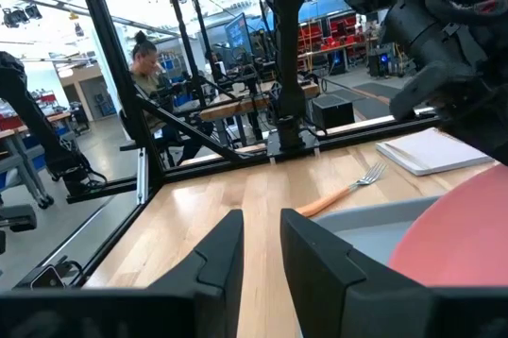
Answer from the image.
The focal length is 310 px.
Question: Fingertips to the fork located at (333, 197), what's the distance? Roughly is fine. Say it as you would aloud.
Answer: Forty-two centimetres.

